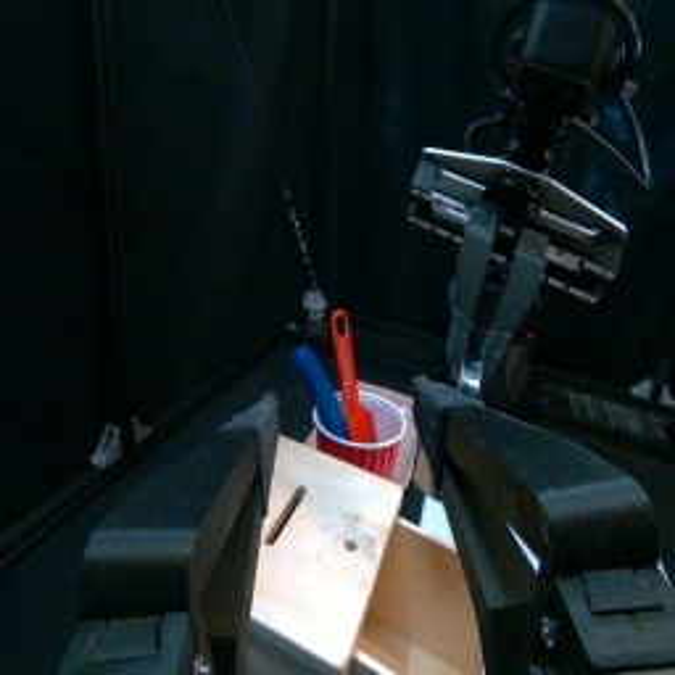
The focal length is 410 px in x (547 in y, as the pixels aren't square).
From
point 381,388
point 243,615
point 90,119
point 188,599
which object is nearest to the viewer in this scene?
point 188,599

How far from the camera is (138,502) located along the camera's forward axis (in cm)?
8.2

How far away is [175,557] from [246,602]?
0.042 m

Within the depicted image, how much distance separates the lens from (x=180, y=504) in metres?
0.081

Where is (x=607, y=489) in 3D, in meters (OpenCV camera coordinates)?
(0.050, 0.021, 0.075)

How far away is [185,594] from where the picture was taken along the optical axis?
70 millimetres

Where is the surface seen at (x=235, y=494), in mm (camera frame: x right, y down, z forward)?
(-24, 28, 99)

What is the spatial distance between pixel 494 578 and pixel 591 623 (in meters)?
0.039

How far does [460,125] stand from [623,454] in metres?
0.531

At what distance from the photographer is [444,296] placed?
0.912 metres

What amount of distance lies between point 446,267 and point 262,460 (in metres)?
0.826

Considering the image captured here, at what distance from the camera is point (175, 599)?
69mm

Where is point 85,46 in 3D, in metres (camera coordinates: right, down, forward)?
(-0.242, -0.210, 0.390)

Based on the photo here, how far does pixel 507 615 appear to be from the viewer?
100 mm

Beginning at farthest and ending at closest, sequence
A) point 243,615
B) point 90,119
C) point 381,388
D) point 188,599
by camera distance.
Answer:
1. point 381,388
2. point 90,119
3. point 243,615
4. point 188,599

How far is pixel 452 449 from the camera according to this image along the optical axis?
11.6 centimetres

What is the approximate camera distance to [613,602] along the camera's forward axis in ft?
0.223

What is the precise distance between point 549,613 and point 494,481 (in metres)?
0.022

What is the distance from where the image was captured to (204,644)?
0.078 metres

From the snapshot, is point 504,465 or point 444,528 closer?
point 504,465

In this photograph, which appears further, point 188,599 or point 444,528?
point 444,528
